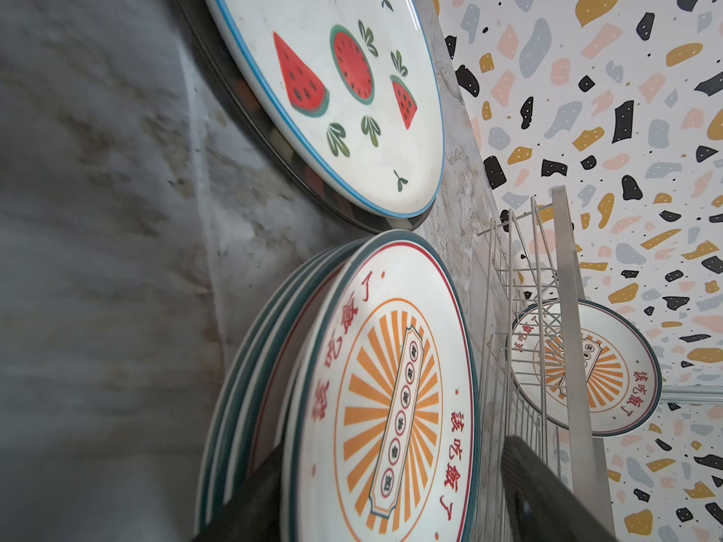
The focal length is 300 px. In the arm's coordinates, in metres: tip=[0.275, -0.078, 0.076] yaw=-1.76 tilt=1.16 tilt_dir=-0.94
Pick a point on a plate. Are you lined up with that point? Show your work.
Plate: at (336, 66)
Where the gripper would land if lowered vertically: (327, 450)
Gap right in the image ≈ 0.011 m
Gap up in the image ≈ 0.185 m
Image right, in the arm's axes = (cos(yaw), sin(yaw)) = (cos(-1.76), sin(-1.76)) = (-0.188, -0.982)
Image up, in the arm's axes = (-sin(yaw), cos(yaw)) = (0.982, -0.188)
Move = gap right * image right + gap up * image up = 0.011 * (-0.188, -0.982) + 0.185 * (0.982, -0.188) = (0.180, -0.046) m
Target = tip + move = (0.275, -0.078) + (0.180, -0.046) = (0.455, -0.124) m
Length of the move = sqrt(0.180^2 + (-0.046)^2) = 0.186 m
Lined up (within 0.02 m)? 0.186 >= 0.02, so no
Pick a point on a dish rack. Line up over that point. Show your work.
Dish rack: at (496, 399)
Where the gripper would land if lowered vertically: (327, 450)
Gap right in the image ≈ 0.348 m
Gap up in the image ≈ -0.009 m (as if seen from straight overhead; perspective puts the point's pixel above the landing spot)
Image right, in the arm's axes = (cos(yaw), sin(yaw)) = (cos(-1.76), sin(-1.76)) = (-0.188, -0.982)
Image up, in the arm's axes = (-sin(yaw), cos(yaw)) = (0.982, -0.188)
Move = gap right * image right + gap up * image up = 0.348 * (-0.188, -0.982) + (-0.009) * (0.982, -0.188) = (-0.074, -0.340) m
Target = tip + move = (0.275, -0.078) + (-0.074, -0.340) = (0.201, -0.418) m
Length of the move = sqrt((-0.074)^2 + (-0.340)^2) = 0.348 m
Already lined up (within 0.02 m)? 0.348 >= 0.02, so no
